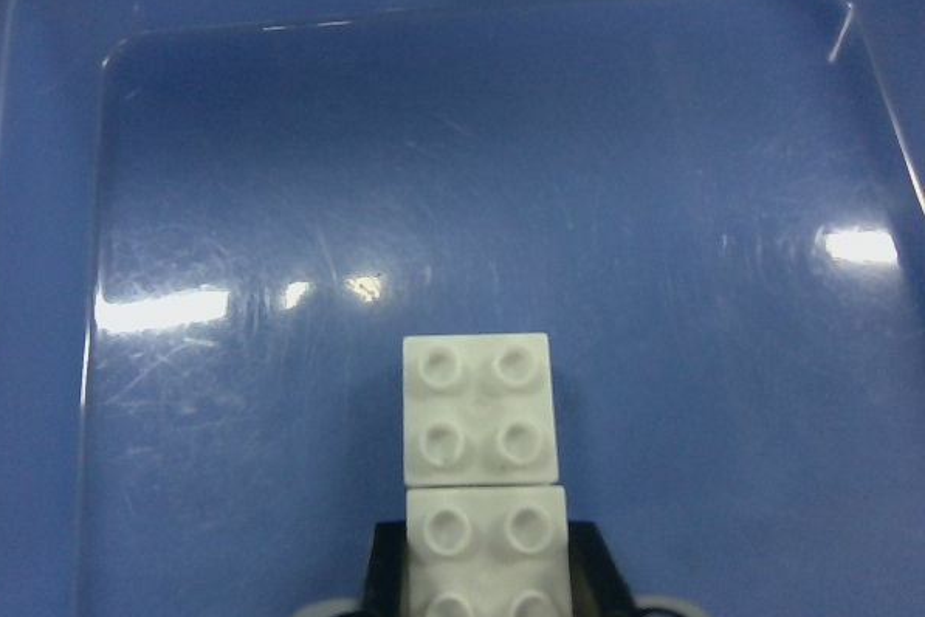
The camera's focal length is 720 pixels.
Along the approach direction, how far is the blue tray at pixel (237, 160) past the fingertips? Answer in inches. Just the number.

1.9

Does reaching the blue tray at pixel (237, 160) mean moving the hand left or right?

left

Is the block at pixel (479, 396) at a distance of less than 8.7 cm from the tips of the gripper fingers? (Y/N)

Y

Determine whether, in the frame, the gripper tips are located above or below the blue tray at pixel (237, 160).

below

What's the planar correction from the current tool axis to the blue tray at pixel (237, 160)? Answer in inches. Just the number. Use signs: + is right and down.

[-2.6, -3.7]

